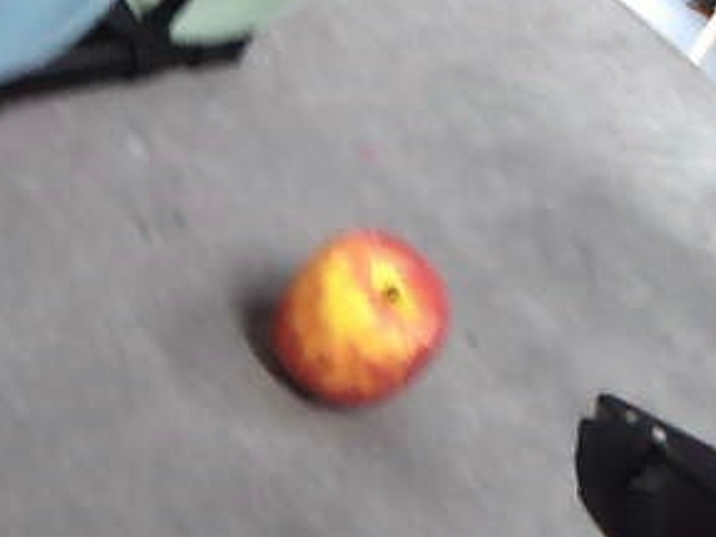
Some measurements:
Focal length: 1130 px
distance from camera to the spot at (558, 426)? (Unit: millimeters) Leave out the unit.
587
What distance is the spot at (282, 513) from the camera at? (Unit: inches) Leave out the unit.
18.0
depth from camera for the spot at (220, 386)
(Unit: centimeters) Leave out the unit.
48.3
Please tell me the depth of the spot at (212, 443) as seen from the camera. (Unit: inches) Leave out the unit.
18.1
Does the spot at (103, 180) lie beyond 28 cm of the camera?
yes
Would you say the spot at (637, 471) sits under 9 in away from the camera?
yes
